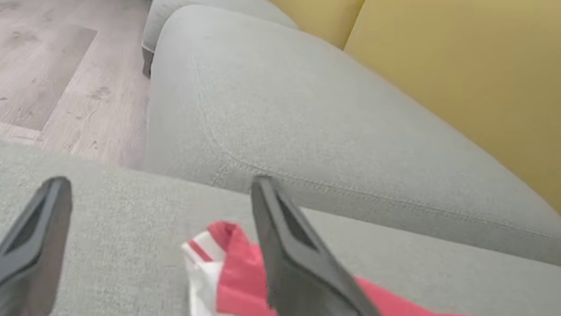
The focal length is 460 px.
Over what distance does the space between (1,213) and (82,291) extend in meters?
0.078

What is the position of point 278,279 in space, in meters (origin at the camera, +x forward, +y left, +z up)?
(0.088, 0.001, -0.023)

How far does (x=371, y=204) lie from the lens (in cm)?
57.8

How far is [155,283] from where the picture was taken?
0.764 ft

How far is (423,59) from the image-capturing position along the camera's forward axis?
1238 millimetres

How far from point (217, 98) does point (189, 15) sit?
0.701 metres

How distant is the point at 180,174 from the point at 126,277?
13.77 inches

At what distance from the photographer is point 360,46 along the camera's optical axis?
1543mm

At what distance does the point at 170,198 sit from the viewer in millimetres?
328

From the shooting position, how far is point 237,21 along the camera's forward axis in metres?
1.228

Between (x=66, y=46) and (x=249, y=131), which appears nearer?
(x=249, y=131)

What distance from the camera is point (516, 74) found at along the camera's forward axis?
967 millimetres

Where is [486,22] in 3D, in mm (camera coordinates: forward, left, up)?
(1079, -419, 284)

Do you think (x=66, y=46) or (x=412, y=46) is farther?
(x=66, y=46)

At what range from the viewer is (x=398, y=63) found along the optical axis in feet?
4.347

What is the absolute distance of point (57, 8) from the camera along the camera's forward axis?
7.276ft

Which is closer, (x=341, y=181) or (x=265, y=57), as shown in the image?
(x=341, y=181)

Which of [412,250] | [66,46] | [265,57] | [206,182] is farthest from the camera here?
[66,46]

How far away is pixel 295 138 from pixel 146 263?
37.6cm

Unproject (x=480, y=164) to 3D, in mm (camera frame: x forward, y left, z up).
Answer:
(776, -292, -9)

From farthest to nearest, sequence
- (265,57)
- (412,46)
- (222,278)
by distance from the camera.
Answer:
(412,46), (265,57), (222,278)

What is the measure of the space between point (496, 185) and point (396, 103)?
0.844 ft

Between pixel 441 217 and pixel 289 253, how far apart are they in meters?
0.559
